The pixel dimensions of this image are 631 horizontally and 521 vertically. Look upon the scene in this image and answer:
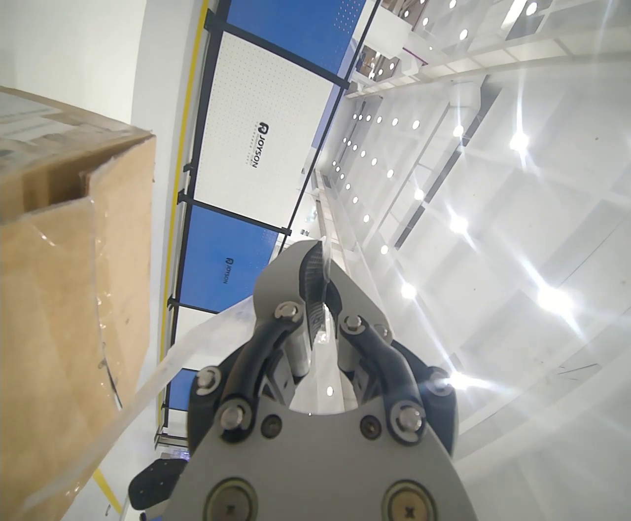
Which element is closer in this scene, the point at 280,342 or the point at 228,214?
the point at 280,342

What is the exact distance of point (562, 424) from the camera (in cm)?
328.4

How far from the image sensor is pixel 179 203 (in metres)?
2.321

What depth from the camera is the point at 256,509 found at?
1.81 inches

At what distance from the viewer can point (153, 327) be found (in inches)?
103.98

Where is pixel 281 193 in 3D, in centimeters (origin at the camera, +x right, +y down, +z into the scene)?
(-40.7, -67.2, 236.8)

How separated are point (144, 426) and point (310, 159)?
4.241 metres

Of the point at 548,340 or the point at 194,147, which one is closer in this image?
the point at 194,147

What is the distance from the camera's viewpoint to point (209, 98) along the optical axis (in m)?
1.914

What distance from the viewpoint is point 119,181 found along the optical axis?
0.156m

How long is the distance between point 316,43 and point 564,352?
17.647 ft

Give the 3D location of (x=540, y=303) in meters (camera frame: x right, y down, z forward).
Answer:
(3.820, 0.758, 3.941)

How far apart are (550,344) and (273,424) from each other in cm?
545.4

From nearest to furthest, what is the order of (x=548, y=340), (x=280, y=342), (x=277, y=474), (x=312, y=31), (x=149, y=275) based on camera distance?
1. (x=277, y=474)
2. (x=280, y=342)
3. (x=149, y=275)
4. (x=312, y=31)
5. (x=548, y=340)

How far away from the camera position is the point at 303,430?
0.058 meters

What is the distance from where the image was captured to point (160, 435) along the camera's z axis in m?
4.121

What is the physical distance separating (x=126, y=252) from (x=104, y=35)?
0.319 m

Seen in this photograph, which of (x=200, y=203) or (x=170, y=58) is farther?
(x=200, y=203)

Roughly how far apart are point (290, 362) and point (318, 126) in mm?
2352

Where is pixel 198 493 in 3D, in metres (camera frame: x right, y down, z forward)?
(-0.027, 0.051, 0.048)

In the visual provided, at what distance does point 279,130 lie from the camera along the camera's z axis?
6.810 ft

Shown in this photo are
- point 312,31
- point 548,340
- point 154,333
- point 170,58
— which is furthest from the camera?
point 548,340

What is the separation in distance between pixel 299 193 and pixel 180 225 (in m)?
1.348
